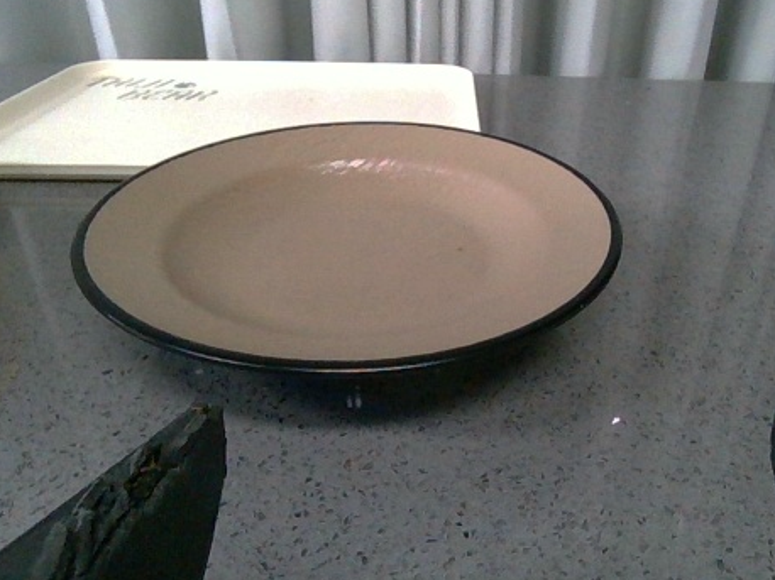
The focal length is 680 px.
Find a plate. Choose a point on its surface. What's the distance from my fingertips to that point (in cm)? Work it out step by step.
Where the fingertips would meet: pixel (481, 425), depth ≈ 10.0 cm
Plate: pixel (354, 247), depth ≈ 32.6 cm
Forward = object depth − fingertip depth = 32.6 − 10.0 = 22.6 cm
Right of the fingertips ≈ -4.4 cm
Down from the fingertips ≈ -3.5 cm
Total distance = √(forward² + right² + down²) = √(22.6² + (-4.4)² + (-3.5)²) = 23.3 cm
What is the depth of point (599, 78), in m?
0.70
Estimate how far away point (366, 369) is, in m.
0.20
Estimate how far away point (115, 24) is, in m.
0.69
